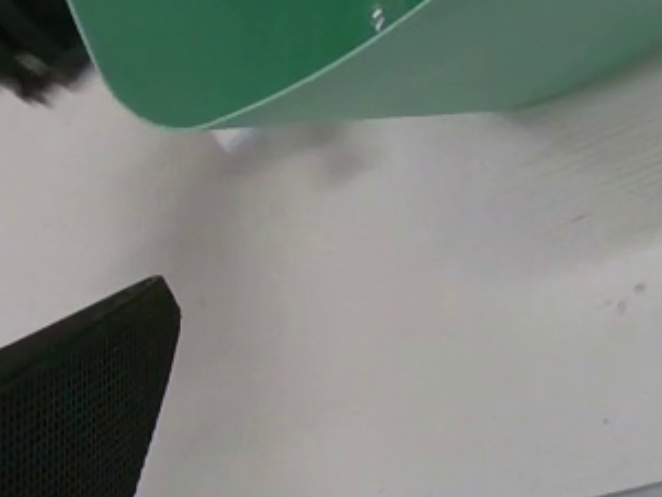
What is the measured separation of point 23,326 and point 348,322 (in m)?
0.342

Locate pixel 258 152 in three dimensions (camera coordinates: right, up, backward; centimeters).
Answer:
(-5.0, 6.8, -61.8)

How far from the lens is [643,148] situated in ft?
1.501

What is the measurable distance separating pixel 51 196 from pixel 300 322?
267mm

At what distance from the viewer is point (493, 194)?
0.515 metres

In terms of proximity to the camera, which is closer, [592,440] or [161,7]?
[161,7]

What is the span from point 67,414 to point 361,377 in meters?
0.477

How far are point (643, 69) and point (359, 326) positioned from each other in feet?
0.824

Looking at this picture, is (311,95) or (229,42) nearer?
(311,95)

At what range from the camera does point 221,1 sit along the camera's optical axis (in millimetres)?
381

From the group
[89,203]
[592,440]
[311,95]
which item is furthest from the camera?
[89,203]

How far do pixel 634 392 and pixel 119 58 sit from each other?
32.9 centimetres

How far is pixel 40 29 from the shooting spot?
1.499 feet

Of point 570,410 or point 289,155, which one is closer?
point 570,410

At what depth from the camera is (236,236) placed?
0.638 metres

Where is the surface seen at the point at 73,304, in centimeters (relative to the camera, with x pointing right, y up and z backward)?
(-20.8, -4.5, -75.1)

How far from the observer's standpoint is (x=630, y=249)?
469 millimetres

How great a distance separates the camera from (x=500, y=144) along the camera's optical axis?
50.9cm

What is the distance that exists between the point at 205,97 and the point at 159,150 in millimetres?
341

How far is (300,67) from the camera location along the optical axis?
40.5 centimetres

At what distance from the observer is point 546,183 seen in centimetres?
49.4

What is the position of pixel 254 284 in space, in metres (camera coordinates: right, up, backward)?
(-0.053, -0.025, -0.634)

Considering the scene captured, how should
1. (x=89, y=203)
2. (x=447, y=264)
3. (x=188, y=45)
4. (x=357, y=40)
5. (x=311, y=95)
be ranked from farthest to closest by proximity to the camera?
(x=89, y=203)
(x=447, y=264)
(x=357, y=40)
(x=188, y=45)
(x=311, y=95)
